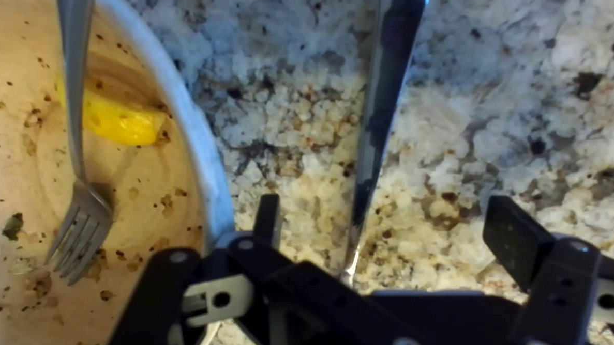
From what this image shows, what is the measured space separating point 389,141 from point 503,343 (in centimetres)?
10.4

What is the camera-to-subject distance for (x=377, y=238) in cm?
18.2

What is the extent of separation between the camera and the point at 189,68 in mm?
186

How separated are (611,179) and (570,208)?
0.018 m

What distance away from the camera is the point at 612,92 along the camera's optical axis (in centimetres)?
14.3

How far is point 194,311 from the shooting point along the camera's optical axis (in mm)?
110

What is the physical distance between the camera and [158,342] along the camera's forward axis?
0.078m

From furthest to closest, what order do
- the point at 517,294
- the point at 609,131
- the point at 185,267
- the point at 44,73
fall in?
the point at 44,73 → the point at 517,294 → the point at 609,131 → the point at 185,267

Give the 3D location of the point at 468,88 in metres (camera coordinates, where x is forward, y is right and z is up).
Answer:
(0.156, 0.067, 0.035)

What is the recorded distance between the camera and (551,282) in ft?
0.294

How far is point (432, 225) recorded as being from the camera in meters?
0.174

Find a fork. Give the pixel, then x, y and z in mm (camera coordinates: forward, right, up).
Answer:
[381,100], at (164, 32, 31)

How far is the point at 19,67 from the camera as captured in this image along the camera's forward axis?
0.188 meters

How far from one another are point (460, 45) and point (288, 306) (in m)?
0.124

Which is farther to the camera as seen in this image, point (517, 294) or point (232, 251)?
point (517, 294)

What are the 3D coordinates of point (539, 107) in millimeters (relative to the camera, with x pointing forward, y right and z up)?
(151, 93, 26)

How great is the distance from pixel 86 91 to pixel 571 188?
215 mm
